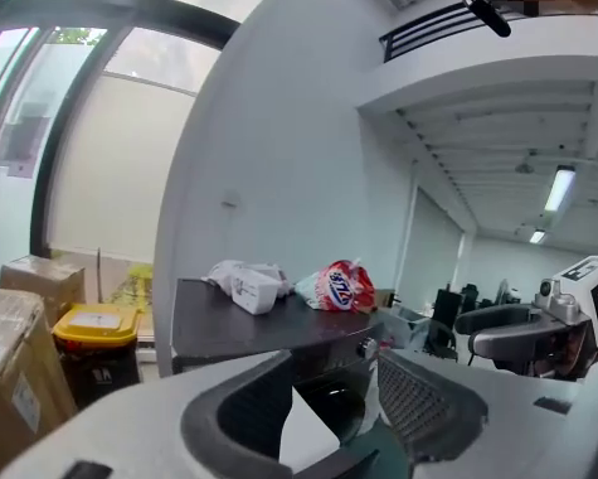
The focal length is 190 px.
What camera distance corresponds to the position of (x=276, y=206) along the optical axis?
128.9cm

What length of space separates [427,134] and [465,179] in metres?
1.321

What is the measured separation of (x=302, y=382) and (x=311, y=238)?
3.695ft

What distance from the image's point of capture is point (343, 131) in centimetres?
152.0

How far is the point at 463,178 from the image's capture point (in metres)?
2.386

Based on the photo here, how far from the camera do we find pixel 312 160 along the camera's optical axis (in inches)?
55.20

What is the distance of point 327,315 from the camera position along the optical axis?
564 millimetres

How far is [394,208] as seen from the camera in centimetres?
200.6

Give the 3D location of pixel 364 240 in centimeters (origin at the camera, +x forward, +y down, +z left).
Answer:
(174.4, 0.0, -62.4)

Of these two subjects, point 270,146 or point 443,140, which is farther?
point 443,140

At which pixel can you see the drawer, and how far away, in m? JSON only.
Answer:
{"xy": [271, 325], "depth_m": 0.442}

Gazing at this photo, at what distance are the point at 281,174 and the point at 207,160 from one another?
1.565ft

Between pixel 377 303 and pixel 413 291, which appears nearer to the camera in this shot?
pixel 377 303

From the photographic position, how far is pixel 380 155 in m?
1.798

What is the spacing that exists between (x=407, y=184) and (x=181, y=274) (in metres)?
2.483

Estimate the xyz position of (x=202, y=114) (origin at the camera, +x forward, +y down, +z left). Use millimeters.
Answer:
(995, -737, 588)

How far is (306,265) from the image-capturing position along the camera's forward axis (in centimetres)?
142.6

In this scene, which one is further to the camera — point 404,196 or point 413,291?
point 413,291
